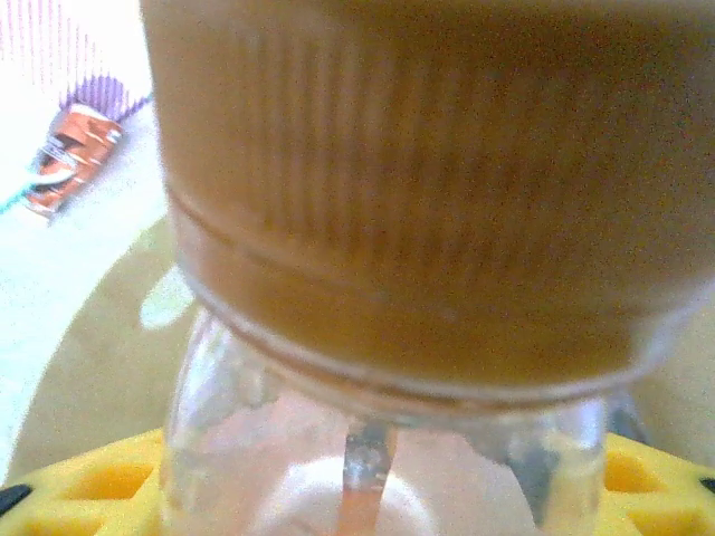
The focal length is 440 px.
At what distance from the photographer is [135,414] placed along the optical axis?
19.9 centimetres

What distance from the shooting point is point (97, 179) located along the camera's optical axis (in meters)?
0.566

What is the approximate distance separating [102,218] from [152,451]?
558mm

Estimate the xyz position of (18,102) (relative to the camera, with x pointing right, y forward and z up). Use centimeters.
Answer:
(-38.8, 50.6, 19.5)

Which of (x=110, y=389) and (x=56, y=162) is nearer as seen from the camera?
(x=110, y=389)

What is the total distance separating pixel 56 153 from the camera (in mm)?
518

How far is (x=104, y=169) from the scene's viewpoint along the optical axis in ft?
1.869

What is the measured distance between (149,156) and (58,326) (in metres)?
0.233

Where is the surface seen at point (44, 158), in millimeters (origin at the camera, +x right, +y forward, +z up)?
(-370, 522, 134)

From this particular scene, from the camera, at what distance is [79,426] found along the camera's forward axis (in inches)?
6.80

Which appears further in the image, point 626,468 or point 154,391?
point 154,391

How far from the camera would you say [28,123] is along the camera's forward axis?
52.7 cm

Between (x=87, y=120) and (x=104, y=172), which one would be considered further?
(x=104, y=172)

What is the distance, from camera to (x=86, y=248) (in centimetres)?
53.6

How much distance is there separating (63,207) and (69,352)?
19.41 inches

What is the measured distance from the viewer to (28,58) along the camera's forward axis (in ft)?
1.579

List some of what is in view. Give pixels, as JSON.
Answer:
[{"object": "clear bottle", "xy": [415, 223]}]
